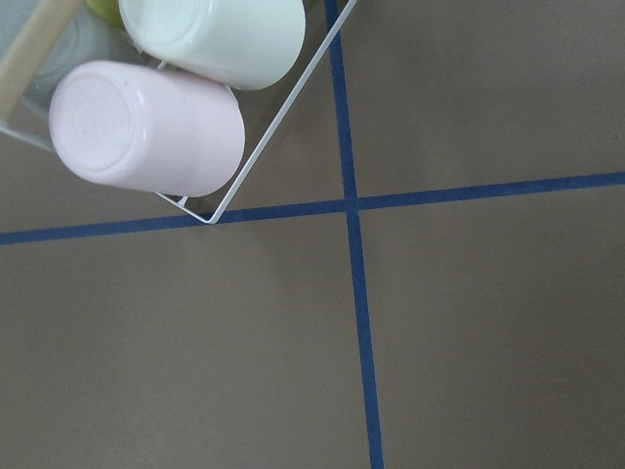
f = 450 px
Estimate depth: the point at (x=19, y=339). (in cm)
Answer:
37.6 centimeters.
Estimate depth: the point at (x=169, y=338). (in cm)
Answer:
36.6 centimeters.
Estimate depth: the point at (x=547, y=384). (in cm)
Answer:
34.2 centimeters.
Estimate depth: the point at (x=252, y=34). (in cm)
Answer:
24.7 centimeters.
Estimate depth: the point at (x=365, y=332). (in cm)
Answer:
35.4 centimeters.
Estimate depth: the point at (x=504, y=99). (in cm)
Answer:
35.3 centimeters.
